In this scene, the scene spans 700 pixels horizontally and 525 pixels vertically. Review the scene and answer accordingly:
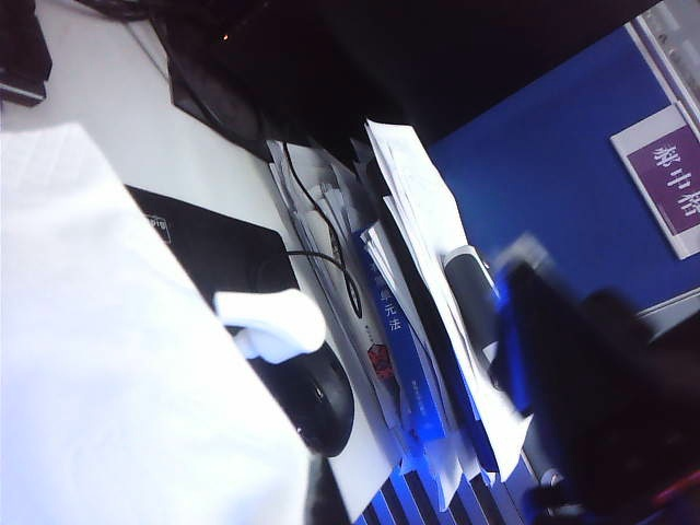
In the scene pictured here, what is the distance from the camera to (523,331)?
0.478ft

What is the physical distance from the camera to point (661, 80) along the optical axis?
0.628 meters

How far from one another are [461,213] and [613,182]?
0.657ft

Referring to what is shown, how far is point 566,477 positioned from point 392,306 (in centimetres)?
35.4

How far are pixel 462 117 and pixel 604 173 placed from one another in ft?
0.655

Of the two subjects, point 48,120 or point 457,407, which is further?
point 457,407

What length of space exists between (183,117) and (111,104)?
0.087 metres

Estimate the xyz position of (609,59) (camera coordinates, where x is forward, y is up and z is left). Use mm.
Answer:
(650, 266, -326)

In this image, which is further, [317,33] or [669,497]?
[317,33]

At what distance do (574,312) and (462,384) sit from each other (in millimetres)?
362

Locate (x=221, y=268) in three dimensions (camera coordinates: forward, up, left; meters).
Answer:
(0.400, -0.004, 0.111)

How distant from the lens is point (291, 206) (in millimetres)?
553

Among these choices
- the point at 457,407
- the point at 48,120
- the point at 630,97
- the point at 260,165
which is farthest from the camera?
the point at 630,97

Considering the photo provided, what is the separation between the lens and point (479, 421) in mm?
469

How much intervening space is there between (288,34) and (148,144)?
19.2 centimetres

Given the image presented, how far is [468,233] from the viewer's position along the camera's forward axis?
2.380 feet

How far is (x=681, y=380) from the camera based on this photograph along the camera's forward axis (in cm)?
15.3

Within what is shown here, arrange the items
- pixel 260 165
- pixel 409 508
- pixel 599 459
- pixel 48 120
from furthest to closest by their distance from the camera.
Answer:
pixel 409 508 → pixel 260 165 → pixel 48 120 → pixel 599 459

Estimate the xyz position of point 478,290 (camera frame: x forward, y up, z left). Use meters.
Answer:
(0.509, -0.027, -0.122)

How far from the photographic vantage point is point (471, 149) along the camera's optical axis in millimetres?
721

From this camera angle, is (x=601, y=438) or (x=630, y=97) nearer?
(x=601, y=438)

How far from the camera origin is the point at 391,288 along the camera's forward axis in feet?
1.634

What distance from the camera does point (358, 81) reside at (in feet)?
1.860
